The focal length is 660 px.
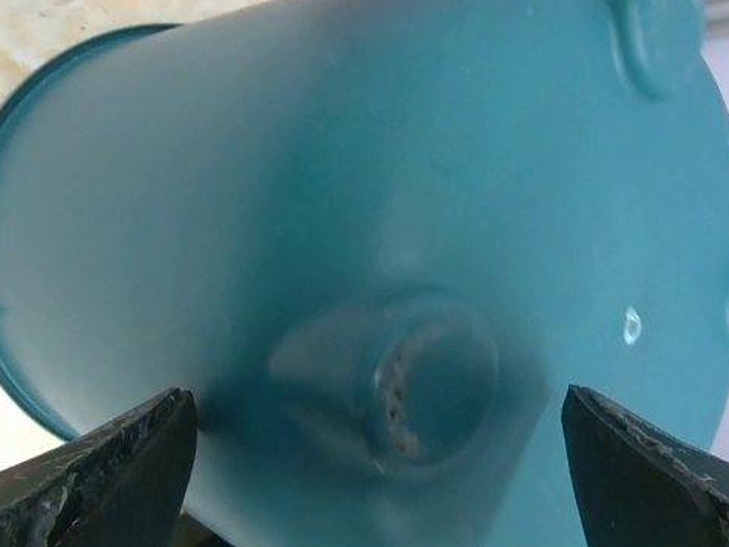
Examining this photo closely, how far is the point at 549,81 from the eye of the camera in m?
0.141

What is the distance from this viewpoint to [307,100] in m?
0.133

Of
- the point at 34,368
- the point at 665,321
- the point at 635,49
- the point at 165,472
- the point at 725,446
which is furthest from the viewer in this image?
the point at 725,446

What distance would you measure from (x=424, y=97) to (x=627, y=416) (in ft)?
0.230

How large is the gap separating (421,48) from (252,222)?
1.88 inches

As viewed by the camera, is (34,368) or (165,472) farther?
(34,368)

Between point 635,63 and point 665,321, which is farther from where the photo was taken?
point 665,321

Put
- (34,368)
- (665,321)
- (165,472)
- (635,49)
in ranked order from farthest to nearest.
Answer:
(34,368) → (665,321) → (635,49) → (165,472)

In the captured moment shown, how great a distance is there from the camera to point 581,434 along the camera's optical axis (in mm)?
126

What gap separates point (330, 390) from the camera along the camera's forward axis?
0.121 m

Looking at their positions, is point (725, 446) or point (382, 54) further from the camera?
point (725, 446)

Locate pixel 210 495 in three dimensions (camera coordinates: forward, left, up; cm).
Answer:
(15.1, 3.5, -5.1)

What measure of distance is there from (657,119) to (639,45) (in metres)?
0.021

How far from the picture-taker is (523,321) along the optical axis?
0.142m

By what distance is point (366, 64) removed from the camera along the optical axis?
13.1 cm

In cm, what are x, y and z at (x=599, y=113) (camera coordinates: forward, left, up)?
(15.0, -5.4, 3.6)

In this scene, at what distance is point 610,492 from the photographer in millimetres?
110

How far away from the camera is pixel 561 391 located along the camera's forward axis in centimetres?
15.1

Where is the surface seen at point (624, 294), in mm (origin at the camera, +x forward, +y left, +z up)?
(161, -65, -5)

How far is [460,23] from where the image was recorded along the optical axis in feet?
0.438

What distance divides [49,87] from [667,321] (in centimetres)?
27.2

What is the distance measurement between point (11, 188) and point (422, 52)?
0.707ft

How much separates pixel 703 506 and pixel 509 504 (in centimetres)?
7.2
